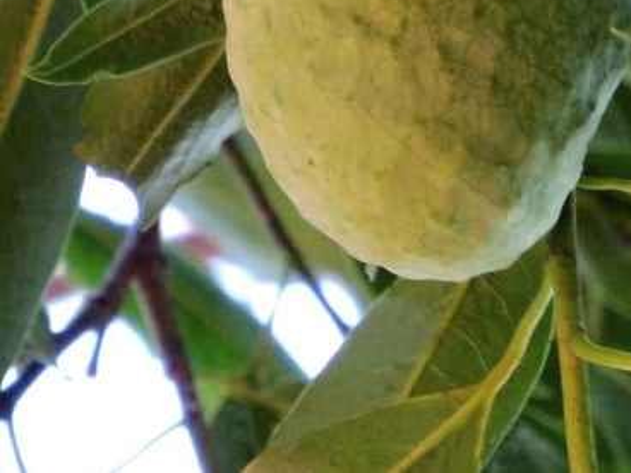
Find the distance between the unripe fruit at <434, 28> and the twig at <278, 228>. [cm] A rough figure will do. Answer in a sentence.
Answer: The real-world distance between the unripe fruit at <434, 28> and the twig at <278, 228> is approximately 25 centimetres.
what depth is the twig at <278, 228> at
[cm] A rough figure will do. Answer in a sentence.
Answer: Looking through the camera, the twig at <278, 228> is about 73 centimetres away.
